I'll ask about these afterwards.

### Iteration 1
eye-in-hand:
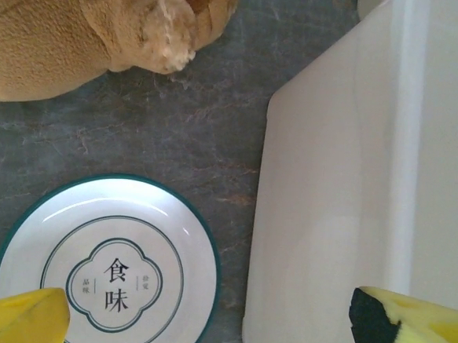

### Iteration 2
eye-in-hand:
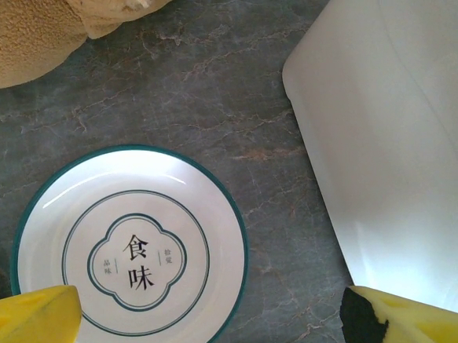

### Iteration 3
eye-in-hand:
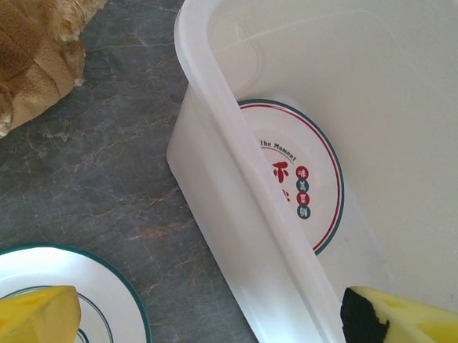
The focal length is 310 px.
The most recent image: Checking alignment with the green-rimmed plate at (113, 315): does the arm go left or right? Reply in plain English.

To center on the green-rimmed plate at (113, 315), the arm must translate left.

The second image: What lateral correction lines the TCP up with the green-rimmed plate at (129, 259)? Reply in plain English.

Seen from the wrist camera, the green-rimmed plate at (129, 259) is offset from the fingertips by 6.2 cm left.

